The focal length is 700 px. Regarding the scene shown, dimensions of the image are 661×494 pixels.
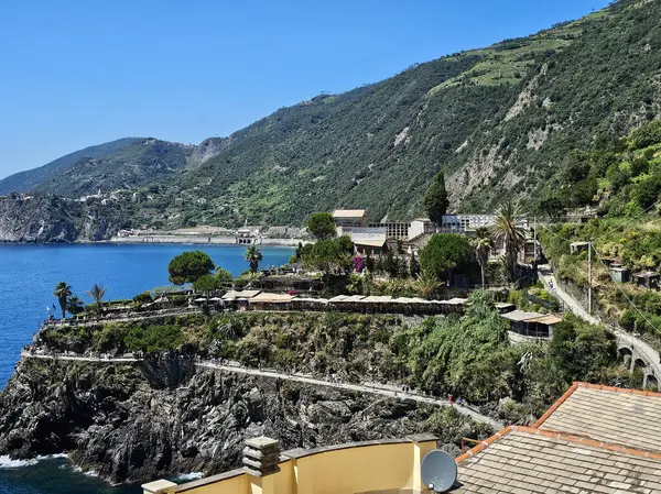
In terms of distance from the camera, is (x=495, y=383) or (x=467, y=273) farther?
(x=467, y=273)

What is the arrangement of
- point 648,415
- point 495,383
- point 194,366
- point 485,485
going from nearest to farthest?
1. point 485,485
2. point 648,415
3. point 495,383
4. point 194,366

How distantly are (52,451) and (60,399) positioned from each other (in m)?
4.09

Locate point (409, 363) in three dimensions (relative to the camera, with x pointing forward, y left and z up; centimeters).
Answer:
(4888, -549, -814)

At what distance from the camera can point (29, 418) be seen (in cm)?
5281

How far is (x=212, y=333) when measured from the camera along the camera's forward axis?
57.3 m

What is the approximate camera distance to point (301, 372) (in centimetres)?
5197

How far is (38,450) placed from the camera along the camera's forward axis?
167 feet

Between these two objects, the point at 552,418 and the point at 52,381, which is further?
the point at 52,381

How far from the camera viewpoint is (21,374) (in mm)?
56000

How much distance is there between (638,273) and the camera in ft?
138

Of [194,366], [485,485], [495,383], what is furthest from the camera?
[194,366]

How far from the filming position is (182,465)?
48.2 metres

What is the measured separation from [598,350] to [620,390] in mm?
22542

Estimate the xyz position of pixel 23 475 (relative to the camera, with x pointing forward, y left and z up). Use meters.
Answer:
(46.72, 20.45, -15.27)

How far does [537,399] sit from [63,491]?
97.3ft

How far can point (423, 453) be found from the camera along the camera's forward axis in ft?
43.6

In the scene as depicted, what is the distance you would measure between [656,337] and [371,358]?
19968mm

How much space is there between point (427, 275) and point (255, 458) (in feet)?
150

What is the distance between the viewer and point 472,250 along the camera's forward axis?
57312mm

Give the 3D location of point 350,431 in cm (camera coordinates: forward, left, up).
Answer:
(4522, -131, -1194)

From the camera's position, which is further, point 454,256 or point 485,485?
point 454,256

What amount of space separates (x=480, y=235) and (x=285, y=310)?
17.0 metres
